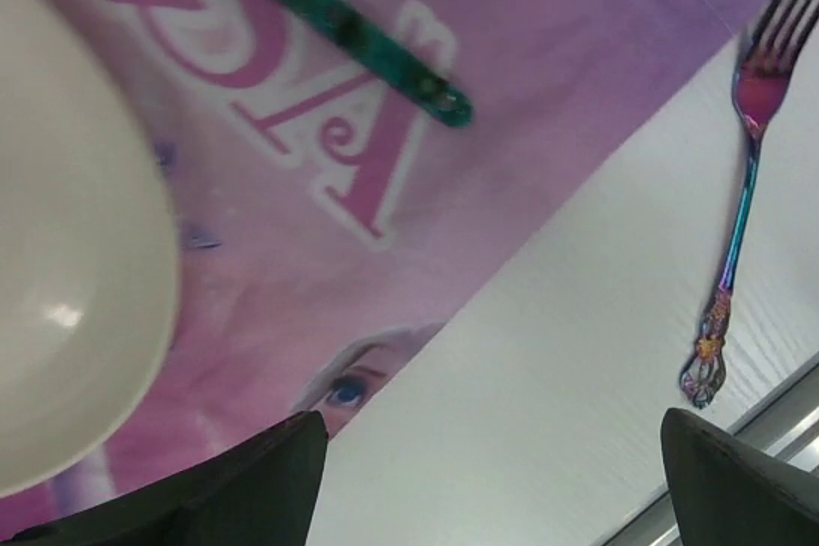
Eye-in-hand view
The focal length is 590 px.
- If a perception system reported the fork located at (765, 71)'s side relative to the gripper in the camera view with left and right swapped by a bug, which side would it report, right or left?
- left
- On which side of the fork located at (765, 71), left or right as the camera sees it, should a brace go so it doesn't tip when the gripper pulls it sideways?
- left
